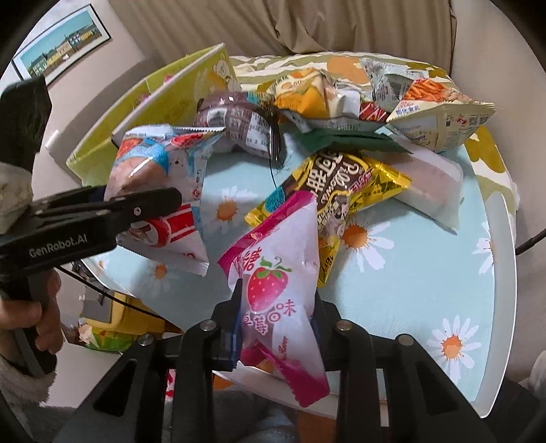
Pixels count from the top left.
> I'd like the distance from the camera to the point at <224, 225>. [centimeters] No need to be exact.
20
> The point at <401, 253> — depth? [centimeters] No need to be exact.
15
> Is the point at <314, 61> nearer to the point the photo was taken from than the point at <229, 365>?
Nope.
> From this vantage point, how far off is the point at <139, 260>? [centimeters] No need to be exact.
22
